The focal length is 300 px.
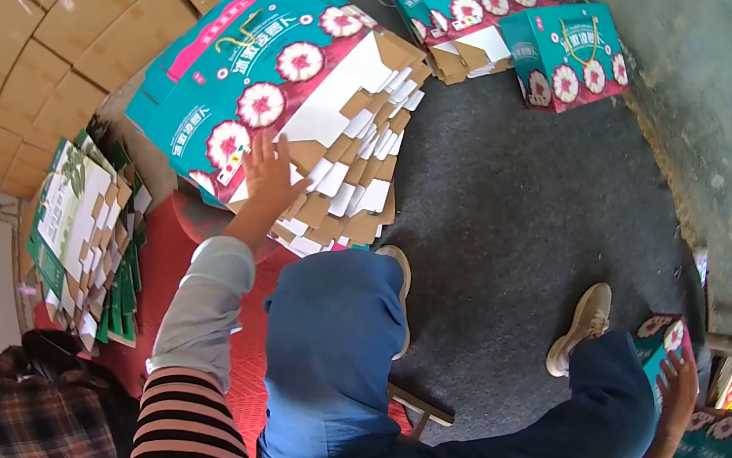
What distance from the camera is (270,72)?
0.506 m

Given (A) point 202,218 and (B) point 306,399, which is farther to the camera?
(A) point 202,218

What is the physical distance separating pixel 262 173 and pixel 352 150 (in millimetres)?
202

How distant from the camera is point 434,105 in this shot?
725 mm

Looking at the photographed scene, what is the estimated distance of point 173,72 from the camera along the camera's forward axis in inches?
18.46

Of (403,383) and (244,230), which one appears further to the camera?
(403,383)

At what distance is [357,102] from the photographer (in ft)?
1.760

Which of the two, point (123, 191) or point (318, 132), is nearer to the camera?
point (318, 132)

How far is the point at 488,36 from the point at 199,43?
2.250 feet

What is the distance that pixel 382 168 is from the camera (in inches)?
24.93

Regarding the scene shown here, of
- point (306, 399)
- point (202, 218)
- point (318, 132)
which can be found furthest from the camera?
point (202, 218)

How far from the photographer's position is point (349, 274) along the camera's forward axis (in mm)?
243

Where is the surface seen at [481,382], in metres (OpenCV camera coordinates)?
(0.268, 0.359, 0.607)

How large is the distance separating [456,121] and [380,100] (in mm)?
252

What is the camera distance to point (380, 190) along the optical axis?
0.629 metres

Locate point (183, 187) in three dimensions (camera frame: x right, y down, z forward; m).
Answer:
(-0.549, -0.122, 0.787)

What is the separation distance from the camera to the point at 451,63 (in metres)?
0.665

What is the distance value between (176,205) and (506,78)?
96.8 cm

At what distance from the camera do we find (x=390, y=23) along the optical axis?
2.592 feet

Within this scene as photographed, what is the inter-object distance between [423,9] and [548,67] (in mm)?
360

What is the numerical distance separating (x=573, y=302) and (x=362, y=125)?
0.644 metres

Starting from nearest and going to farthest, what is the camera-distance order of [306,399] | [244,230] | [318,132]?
[306,399]
[244,230]
[318,132]

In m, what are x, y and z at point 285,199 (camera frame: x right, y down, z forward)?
(-0.123, -0.044, 0.447)
